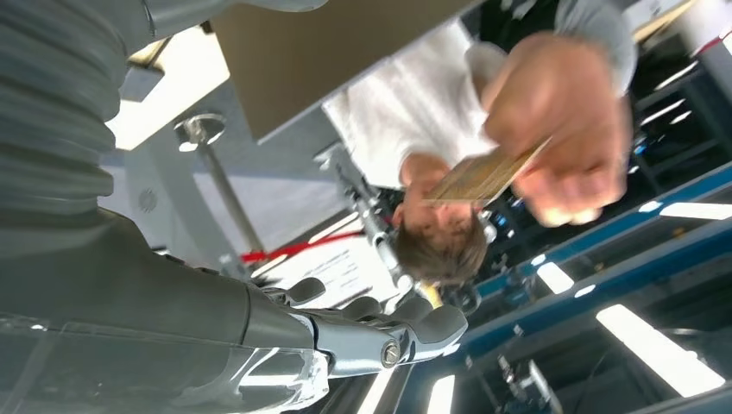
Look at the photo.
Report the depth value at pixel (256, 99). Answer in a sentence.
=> It's about 32 cm away.
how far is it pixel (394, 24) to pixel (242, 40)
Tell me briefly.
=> Just about 15 cm.
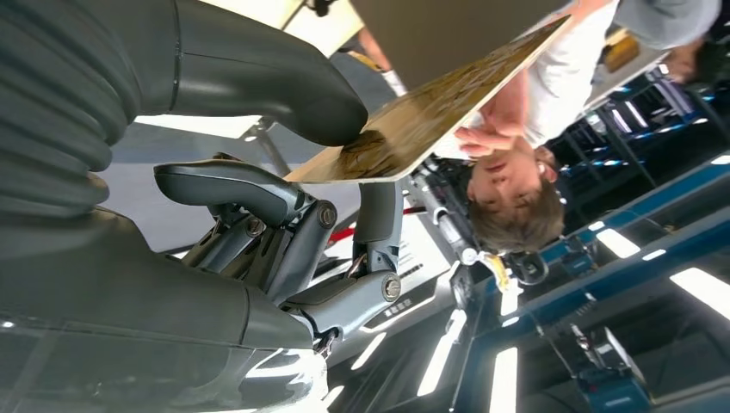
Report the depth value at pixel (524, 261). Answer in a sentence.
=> It's about 204 cm away.
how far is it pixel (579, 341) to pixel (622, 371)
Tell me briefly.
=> Just about 22 cm.
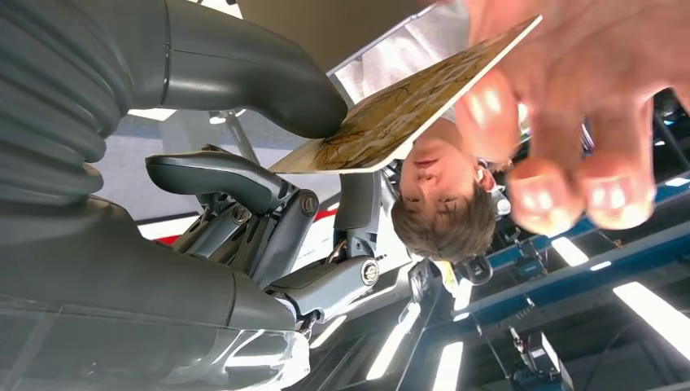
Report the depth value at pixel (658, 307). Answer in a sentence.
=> It's about 212 cm away.
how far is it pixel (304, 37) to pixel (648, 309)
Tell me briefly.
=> Just about 279 cm.
